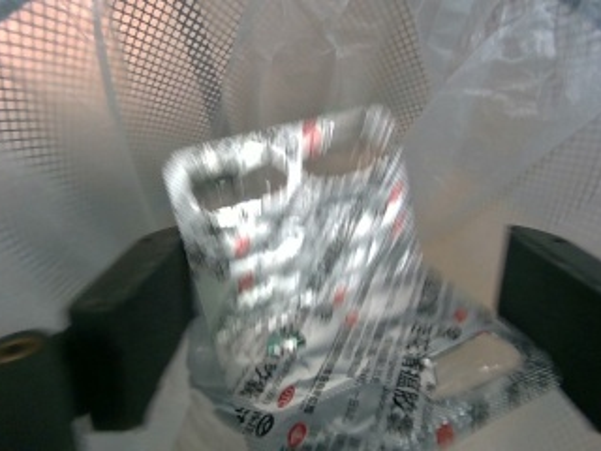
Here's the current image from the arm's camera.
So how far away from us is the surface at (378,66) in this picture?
16.8 cm.
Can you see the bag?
Yes.
